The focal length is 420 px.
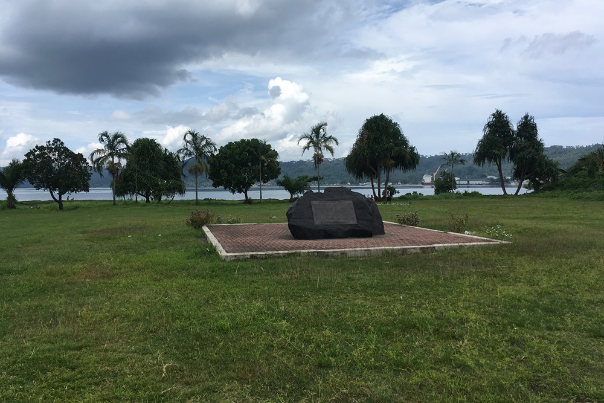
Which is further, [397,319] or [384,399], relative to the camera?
[397,319]

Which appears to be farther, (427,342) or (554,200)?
(554,200)

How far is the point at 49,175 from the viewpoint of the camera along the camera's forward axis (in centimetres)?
3228

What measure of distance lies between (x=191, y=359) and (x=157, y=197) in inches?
1591

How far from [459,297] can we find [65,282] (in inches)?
242

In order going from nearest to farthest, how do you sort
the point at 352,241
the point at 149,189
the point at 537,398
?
the point at 537,398, the point at 352,241, the point at 149,189

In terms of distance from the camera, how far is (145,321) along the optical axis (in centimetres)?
482

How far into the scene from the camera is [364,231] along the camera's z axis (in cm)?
1183

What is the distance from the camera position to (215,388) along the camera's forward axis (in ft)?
10.8

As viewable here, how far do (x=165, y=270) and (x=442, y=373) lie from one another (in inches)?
222

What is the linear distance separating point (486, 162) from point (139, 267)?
4644 cm

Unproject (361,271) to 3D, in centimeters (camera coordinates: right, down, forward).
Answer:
(105, 123, 732)

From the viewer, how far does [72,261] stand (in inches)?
352

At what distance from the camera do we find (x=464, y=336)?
14.0 feet

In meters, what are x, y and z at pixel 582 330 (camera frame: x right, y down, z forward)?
(2.99, 1.38, 4.44)

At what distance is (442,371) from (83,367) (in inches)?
123

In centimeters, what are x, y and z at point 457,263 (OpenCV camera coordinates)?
(298, 119, 798)

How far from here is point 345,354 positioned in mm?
3877

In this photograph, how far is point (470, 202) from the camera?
33.9 metres

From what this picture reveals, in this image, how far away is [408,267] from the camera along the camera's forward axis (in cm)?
768

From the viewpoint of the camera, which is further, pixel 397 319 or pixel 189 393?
pixel 397 319

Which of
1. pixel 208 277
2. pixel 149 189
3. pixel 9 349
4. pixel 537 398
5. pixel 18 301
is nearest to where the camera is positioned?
pixel 537 398

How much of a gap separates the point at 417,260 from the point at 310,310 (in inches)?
151
